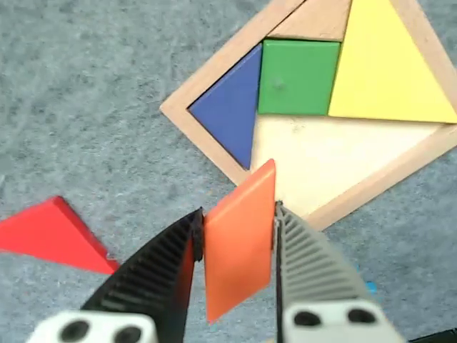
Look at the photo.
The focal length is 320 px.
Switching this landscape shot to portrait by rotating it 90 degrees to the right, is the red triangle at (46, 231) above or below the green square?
Above.
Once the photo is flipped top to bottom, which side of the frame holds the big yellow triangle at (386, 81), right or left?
Right.
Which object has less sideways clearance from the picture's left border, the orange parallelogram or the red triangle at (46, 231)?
The red triangle.
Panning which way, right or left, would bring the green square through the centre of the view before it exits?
Right.
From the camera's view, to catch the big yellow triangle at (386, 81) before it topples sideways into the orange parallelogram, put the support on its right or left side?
Left.
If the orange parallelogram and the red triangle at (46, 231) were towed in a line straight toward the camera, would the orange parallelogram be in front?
Yes.
